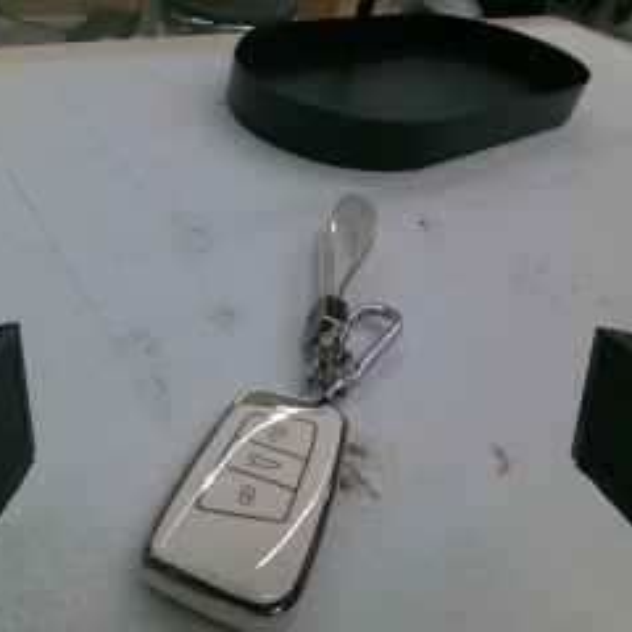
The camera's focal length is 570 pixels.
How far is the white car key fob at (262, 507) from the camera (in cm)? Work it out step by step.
True size ~ 3.9 cm
Endpoints: (188, 470), (320, 536)
Size in pixels = sqrt((320 - 188)**2 + (536 - 470)**2) = 148 px
Distance from the camera = focal length * true size / size in pixels = 570 * 3.9 / 148 = 15.0 cm
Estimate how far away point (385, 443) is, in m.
0.187
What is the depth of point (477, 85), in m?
0.463
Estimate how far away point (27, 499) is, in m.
0.156
